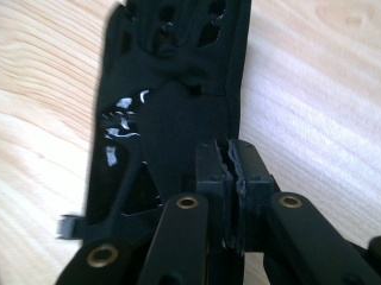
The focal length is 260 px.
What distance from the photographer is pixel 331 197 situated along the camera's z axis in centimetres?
13.5

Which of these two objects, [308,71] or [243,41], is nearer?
[243,41]

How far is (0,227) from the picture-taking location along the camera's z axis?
0.538 feet

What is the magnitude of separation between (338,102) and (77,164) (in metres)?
0.162

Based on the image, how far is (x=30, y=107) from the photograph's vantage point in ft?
0.596

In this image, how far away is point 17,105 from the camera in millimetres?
184

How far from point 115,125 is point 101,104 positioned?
0.065ft

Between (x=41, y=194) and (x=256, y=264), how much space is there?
134 mm

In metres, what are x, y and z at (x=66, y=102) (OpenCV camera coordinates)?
(-0.084, -0.027, 0.178)

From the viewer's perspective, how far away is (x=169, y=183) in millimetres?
117

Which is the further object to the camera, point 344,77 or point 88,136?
point 88,136

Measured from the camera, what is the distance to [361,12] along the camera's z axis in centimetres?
15.5

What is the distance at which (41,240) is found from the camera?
15.7cm

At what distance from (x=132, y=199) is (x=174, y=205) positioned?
58 millimetres

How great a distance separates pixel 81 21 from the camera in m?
0.192

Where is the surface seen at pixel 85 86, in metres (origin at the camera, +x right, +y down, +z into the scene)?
(-0.071, -0.038, 0.178)

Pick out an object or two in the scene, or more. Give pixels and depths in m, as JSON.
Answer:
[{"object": "black perforated fabric glove", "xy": [169, 100], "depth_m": 0.131}]

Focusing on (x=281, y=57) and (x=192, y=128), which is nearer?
(x=192, y=128)
